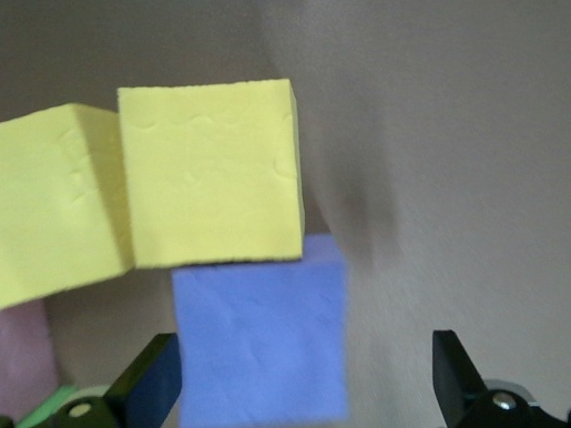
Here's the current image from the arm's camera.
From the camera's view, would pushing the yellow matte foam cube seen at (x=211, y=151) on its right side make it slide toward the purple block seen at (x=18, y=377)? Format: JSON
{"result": "yes"}
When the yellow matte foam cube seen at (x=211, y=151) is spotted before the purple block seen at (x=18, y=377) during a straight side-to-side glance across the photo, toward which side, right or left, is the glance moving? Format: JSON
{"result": "left"}
